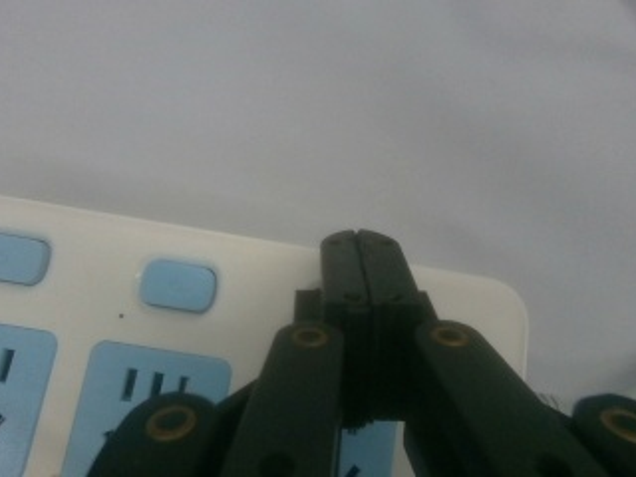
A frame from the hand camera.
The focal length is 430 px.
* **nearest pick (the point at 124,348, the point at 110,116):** point at 124,348
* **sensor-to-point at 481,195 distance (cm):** 15.3
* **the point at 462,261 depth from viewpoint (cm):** 14.8
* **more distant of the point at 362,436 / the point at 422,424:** point at 362,436
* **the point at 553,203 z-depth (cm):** 15.5
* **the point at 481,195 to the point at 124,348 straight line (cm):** 12.3
